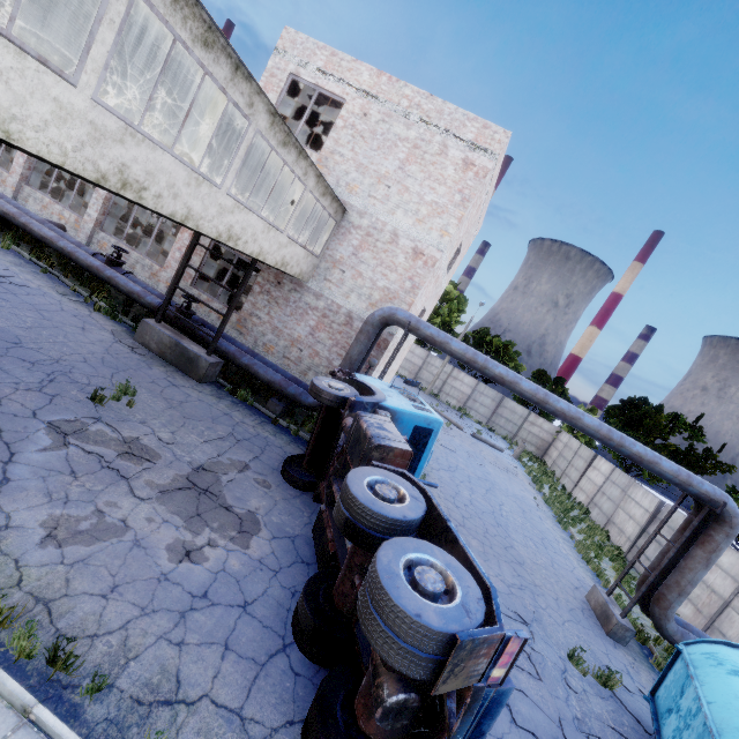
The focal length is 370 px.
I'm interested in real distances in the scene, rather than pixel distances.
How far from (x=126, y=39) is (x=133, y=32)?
233mm

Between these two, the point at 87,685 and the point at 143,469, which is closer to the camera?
the point at 87,685

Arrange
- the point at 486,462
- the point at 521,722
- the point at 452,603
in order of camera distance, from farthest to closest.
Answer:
the point at 486,462
the point at 521,722
the point at 452,603

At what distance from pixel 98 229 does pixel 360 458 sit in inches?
676

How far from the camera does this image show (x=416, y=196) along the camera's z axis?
13555 millimetres

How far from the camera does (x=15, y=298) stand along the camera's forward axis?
10.8 m

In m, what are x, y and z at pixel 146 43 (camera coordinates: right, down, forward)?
(-5.09, -7.43, 8.42)

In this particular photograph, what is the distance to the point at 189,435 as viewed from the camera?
9133 millimetres

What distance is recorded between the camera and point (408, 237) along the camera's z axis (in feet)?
44.9

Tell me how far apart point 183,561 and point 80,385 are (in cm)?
545

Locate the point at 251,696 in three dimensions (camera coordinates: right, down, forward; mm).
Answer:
(-1491, 4125, 4656)

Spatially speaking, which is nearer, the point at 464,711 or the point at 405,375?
the point at 464,711

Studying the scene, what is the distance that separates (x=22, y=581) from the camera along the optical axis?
4500 mm

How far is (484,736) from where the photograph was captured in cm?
404

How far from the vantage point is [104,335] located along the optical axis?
460 inches

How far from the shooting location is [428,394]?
38.2 meters

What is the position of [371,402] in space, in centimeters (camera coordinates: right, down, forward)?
(4, 80, 895)

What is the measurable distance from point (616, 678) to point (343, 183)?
16686 mm

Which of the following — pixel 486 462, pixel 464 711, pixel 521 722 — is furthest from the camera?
pixel 486 462

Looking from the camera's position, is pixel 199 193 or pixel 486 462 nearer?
pixel 199 193

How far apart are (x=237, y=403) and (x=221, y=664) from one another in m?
8.26

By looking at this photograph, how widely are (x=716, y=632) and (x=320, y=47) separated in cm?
2653

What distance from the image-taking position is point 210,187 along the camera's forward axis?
7656 millimetres
